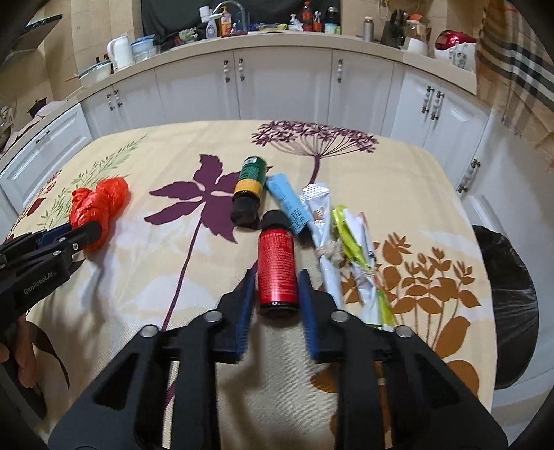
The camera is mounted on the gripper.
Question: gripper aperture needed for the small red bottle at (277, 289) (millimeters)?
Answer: 21

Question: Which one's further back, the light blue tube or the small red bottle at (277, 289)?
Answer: light blue tube

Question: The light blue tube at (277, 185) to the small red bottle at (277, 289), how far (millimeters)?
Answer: 104

